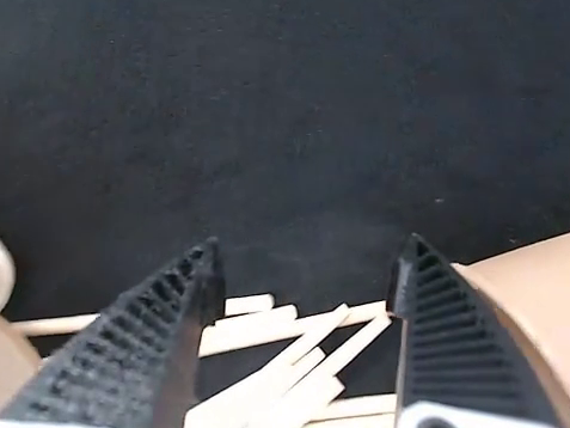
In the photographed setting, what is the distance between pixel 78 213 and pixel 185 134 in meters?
0.058

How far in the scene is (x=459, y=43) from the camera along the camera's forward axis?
0.222 m

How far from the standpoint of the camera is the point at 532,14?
0.220m

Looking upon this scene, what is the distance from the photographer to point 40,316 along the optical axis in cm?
22.3

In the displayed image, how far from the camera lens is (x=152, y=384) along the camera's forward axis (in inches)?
3.53

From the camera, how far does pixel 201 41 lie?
242 millimetres

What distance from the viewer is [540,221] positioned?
0.663ft

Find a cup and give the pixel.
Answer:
(555, 301)

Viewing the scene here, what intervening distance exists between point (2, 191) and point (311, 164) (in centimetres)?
13.9

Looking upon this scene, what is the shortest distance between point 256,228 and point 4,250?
4.03 inches

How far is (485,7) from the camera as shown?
22.4cm

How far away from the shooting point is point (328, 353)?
0.656 ft

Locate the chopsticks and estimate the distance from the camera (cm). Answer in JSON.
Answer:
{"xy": [281, 373], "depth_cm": 19.7}

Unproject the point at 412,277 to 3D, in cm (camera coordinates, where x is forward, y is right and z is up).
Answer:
(12.0, 2.8, -1.4)

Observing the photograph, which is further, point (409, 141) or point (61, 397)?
point (409, 141)

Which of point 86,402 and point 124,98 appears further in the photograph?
point 124,98

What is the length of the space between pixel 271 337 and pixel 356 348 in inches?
1.22

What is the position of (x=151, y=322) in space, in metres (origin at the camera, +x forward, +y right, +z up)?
(0.104, -0.026, -0.021)
